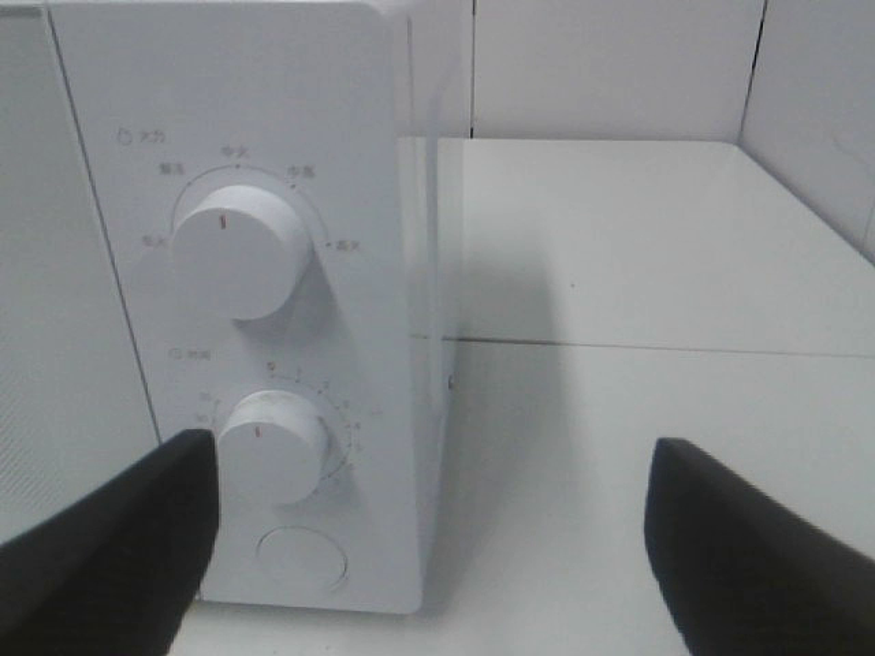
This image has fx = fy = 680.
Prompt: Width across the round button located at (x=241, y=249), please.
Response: Approximately 4 centimetres.

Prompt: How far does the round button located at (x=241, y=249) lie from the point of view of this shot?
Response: Approximately 19 centimetres.

